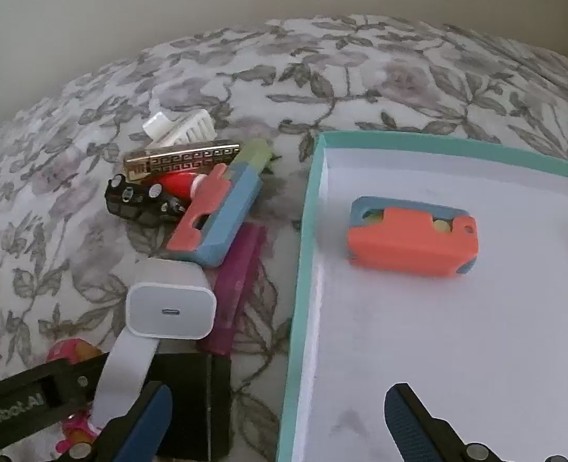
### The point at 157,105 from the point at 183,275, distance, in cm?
About 23 cm apart.

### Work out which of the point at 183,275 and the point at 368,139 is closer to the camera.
The point at 183,275, I think.

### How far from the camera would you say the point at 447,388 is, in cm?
I'd estimate 13 cm.

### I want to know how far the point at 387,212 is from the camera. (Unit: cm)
16 cm from the camera.

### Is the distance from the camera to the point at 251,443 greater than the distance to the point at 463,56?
No.

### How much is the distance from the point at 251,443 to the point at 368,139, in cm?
~19 cm

